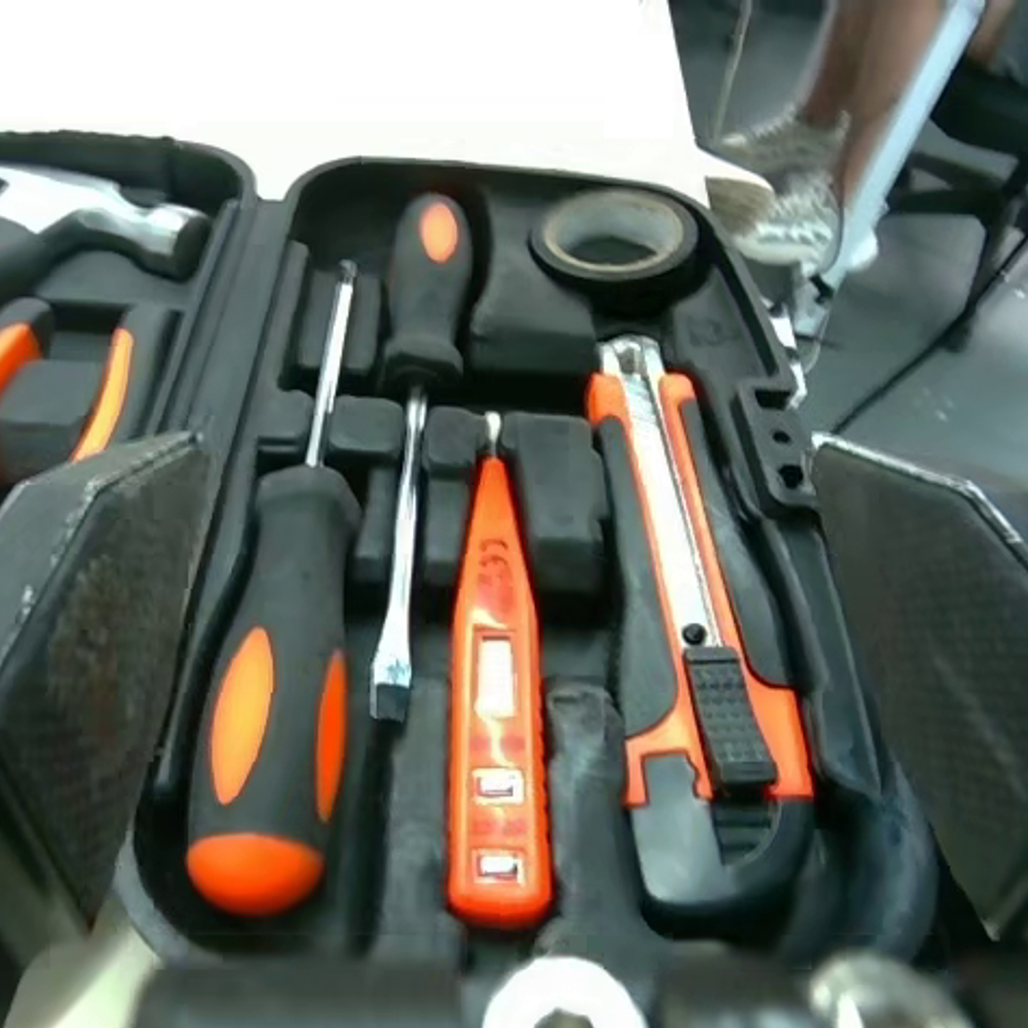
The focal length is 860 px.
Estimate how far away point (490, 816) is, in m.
0.146
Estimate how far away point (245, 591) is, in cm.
17.0
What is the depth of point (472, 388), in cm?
23.1
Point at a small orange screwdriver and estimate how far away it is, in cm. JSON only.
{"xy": [496, 827], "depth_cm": 14.5}
